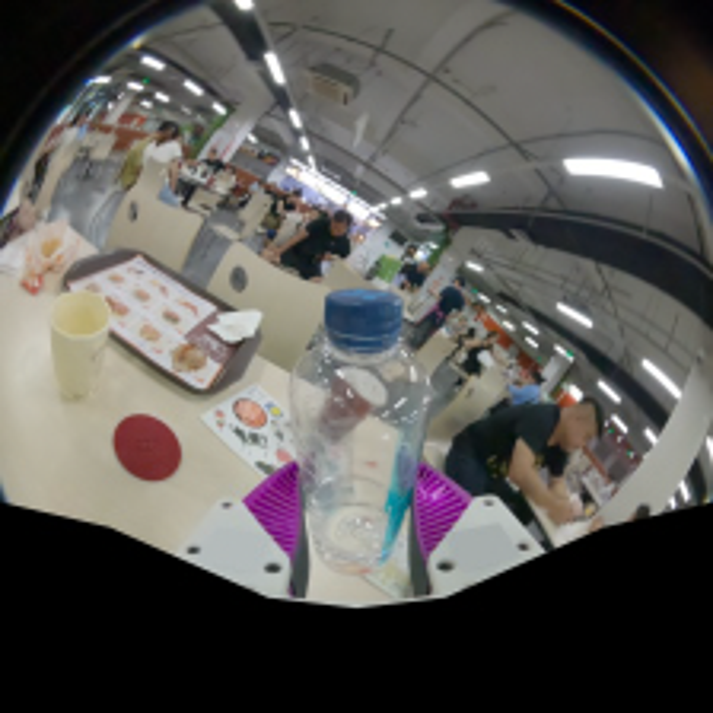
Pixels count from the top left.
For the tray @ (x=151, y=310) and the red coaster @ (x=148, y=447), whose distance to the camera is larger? The tray sits farther back.
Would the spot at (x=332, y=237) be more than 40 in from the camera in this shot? Yep
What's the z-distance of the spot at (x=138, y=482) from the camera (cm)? Close to 19.3 cm.
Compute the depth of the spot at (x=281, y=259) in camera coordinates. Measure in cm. About 250.2 cm from the camera.
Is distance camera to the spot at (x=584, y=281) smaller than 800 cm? Yep
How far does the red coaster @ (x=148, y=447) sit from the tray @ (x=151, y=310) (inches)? My estimate is 11.1 in.
